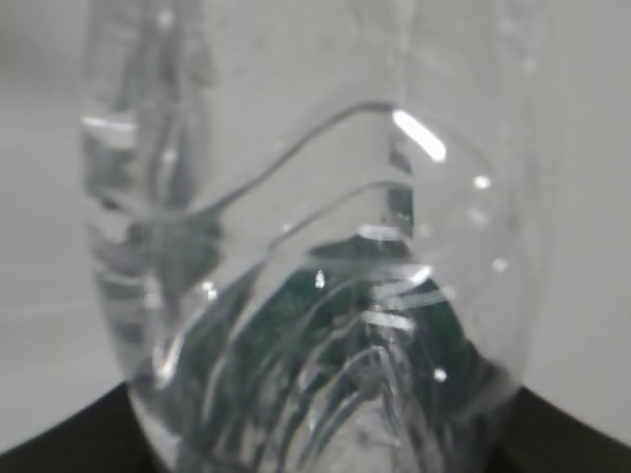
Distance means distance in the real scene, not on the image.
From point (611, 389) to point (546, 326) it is 6.2 centimetres.
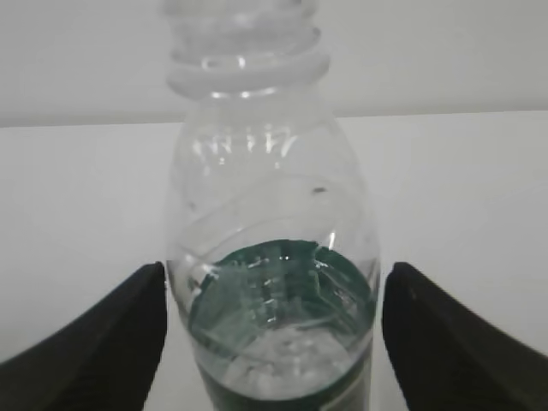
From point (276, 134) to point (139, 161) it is 12.3 centimetres.
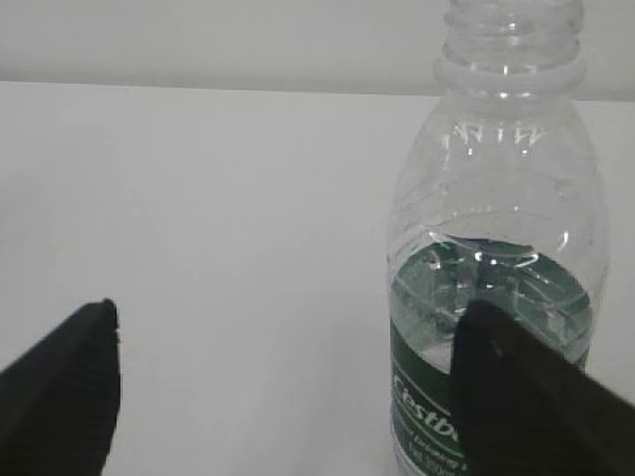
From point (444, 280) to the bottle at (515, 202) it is 20.8 centimetres.
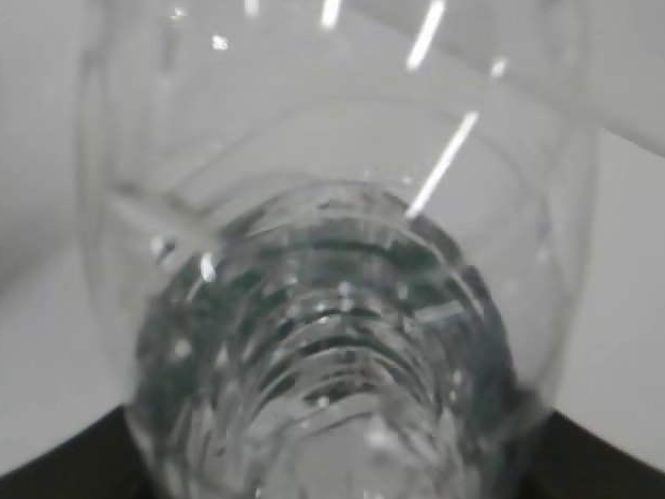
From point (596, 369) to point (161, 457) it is 33.1 centimetres.
